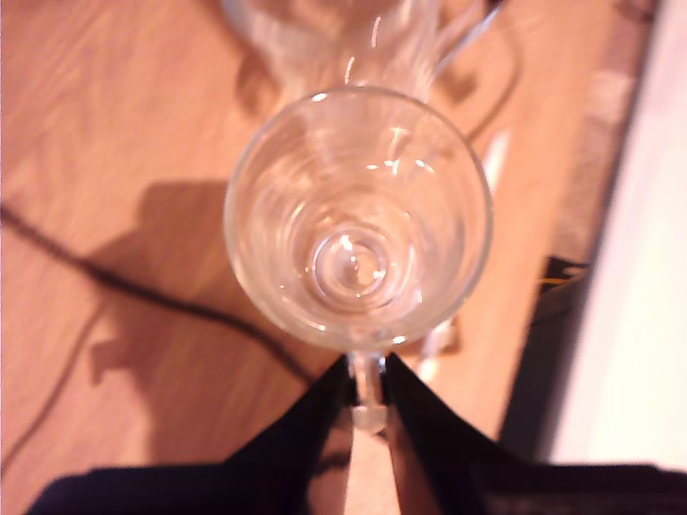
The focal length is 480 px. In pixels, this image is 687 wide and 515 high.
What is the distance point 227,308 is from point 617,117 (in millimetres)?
255

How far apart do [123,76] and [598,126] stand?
0.281m

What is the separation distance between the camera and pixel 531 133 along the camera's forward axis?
0.289 m

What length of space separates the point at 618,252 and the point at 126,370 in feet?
0.908

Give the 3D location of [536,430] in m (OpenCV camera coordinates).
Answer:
(0.095, 0.086, 0.257)

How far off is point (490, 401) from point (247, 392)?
0.128 m

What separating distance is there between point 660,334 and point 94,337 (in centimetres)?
30.4

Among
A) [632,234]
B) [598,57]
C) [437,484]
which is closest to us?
[437,484]

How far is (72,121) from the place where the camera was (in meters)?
0.279

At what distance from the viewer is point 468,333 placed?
0.868ft

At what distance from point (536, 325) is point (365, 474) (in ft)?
0.402

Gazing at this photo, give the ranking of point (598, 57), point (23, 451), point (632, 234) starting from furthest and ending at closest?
point (598, 57), point (632, 234), point (23, 451)

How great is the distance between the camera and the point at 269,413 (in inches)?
9.98

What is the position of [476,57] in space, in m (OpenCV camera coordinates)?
(0.073, -0.128, 0.297)

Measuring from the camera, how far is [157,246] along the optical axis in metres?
0.268

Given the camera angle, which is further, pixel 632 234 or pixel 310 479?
pixel 632 234

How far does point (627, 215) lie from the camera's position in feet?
0.923

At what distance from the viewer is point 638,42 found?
303 mm

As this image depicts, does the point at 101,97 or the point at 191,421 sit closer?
the point at 191,421

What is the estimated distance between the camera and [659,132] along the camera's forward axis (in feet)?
0.955

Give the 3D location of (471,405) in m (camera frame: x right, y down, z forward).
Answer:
(0.061, 0.073, 0.258)

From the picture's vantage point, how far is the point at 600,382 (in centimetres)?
26.2

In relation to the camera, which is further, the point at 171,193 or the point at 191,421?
the point at 171,193
